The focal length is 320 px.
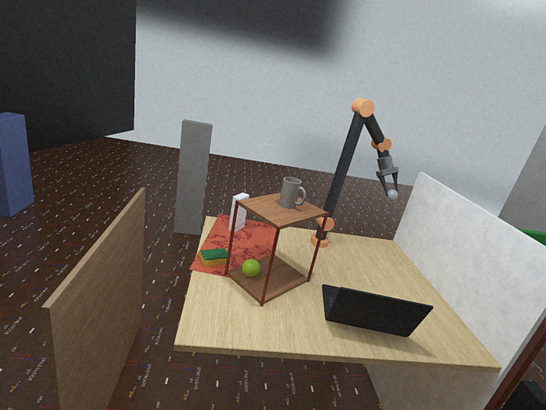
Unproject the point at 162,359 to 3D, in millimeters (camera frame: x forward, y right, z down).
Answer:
(1780, -621, 861)

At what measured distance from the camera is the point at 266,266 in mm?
1355

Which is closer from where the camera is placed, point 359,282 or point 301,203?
point 301,203

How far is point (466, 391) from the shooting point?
1222 mm

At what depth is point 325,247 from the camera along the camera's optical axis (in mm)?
1633

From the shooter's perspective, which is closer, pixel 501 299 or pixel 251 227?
pixel 501 299

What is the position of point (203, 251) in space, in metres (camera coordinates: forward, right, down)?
(1.325, -0.289, 0.195)

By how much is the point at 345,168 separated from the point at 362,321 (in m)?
0.688

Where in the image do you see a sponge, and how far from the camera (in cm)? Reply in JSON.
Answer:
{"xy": [213, 256], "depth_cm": 130.7}

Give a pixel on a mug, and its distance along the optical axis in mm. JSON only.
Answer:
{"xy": [291, 193], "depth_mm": 1145}

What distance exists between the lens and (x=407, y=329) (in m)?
1.107

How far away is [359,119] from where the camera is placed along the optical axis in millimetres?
1402

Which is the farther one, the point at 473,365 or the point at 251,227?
the point at 251,227

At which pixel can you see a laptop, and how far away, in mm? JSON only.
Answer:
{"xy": [372, 311], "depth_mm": 1067}

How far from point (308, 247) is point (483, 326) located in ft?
2.549

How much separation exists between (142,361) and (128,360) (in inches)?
2.86

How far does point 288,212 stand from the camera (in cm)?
113.7

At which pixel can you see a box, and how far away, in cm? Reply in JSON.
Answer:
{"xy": [240, 212], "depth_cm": 158.1}

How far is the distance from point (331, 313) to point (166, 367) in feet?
3.704

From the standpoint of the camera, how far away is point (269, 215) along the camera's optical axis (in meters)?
1.085

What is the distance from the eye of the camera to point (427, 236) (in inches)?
62.20
